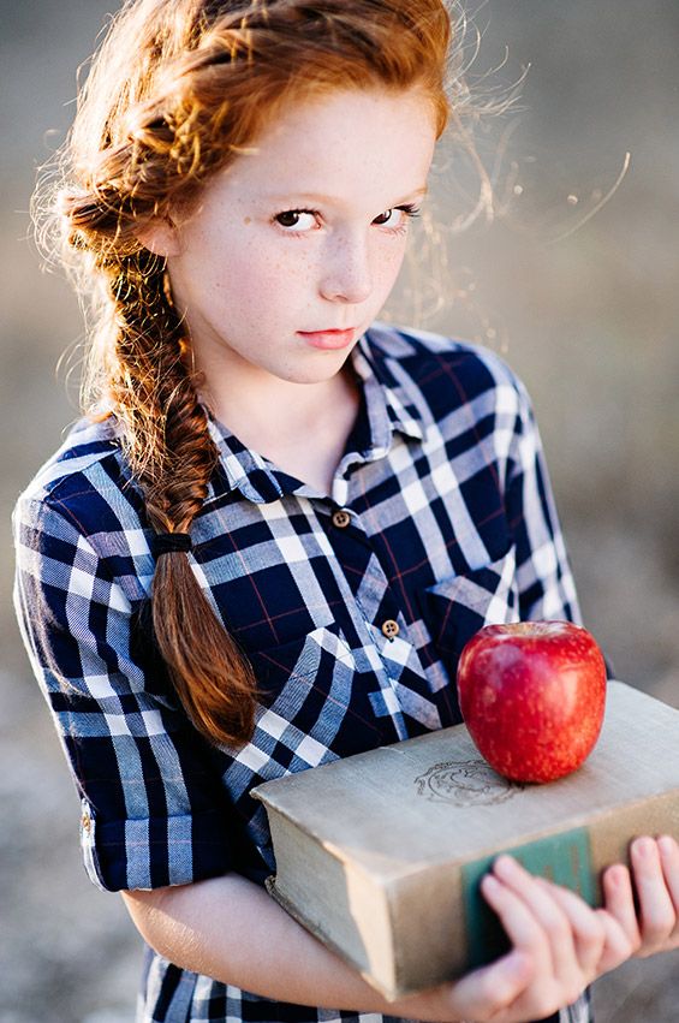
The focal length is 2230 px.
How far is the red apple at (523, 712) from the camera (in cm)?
121.4
